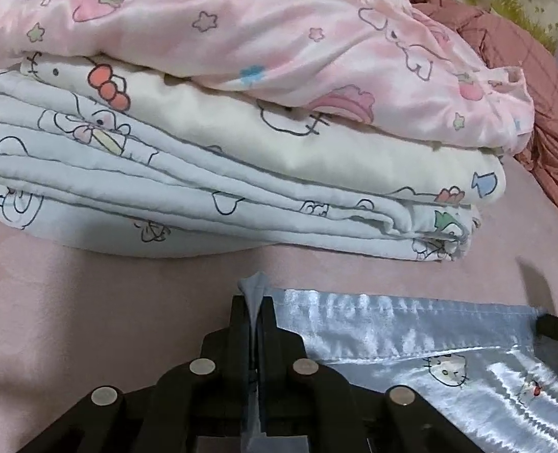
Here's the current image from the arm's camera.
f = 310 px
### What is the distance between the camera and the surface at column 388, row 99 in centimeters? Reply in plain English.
10.8cm or so.

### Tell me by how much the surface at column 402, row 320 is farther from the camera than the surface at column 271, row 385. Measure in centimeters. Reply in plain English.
It's 7.5cm farther away.

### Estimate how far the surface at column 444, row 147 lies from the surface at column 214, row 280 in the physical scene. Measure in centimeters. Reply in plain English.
Straight line: 12.2cm.

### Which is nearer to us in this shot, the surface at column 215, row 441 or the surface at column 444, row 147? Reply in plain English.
Pretty sure it's the surface at column 215, row 441.

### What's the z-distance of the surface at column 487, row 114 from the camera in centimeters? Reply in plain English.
It's roughly 12.7cm from the lens.

